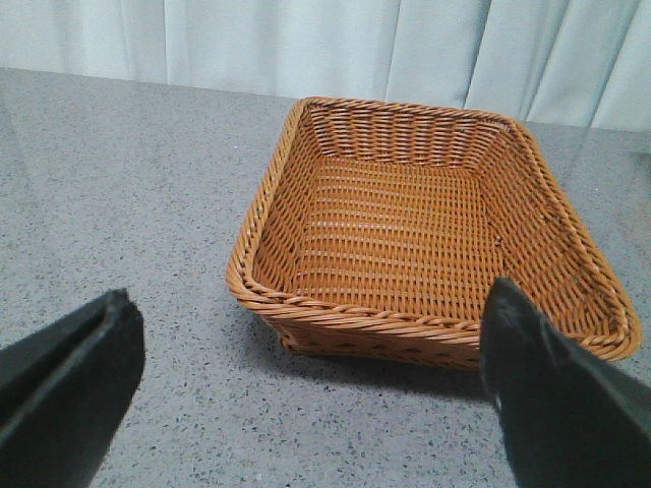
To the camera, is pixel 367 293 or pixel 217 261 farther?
pixel 217 261

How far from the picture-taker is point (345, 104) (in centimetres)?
53.5

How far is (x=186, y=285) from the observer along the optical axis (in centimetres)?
37.5

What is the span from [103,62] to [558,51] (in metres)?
0.625

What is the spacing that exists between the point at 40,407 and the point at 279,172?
0.337 meters

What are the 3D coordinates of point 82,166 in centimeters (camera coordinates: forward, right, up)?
(51.0, -24.7, 5.6)

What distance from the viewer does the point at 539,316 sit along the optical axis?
0.281 feet

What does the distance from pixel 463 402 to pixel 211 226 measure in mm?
252

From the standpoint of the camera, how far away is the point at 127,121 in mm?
610

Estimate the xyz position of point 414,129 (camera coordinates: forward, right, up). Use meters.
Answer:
(0.539, 0.095, 0.099)

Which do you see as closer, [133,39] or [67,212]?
[67,212]

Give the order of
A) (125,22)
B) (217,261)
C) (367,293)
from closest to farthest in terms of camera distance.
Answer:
(367,293), (217,261), (125,22)

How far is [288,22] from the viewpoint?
673mm

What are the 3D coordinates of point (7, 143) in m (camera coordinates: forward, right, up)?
(0.537, -0.340, 0.083)

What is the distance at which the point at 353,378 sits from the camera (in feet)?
1.037

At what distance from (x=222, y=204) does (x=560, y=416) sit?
419 millimetres

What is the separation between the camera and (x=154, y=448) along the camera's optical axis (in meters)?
0.268

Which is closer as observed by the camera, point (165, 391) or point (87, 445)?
point (87, 445)

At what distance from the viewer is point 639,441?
0.063 m

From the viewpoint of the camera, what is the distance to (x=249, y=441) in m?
0.276

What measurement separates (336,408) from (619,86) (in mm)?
637

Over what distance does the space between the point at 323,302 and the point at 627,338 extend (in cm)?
16.8

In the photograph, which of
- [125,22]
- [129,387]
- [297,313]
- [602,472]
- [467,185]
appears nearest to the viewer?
[602,472]
